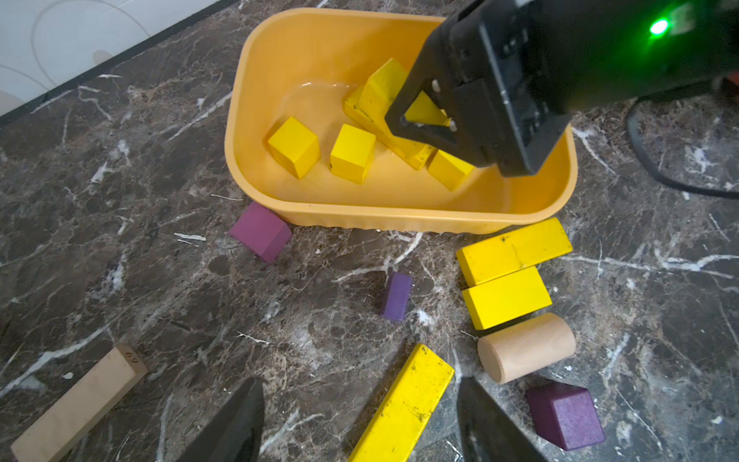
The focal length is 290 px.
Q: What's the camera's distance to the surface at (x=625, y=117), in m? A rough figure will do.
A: 0.31 meters, roughly.
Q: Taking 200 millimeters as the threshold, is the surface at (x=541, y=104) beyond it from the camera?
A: No
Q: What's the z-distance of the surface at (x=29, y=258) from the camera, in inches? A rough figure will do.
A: Around 9 inches.
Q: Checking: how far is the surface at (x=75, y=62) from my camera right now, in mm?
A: Roughly 286 millimeters from the viewpoint.
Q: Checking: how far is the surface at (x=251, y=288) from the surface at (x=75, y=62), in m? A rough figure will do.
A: Roughly 0.30 meters.
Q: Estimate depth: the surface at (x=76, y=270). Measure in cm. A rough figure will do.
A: The surface at (x=76, y=270) sits about 22 centimeters away.
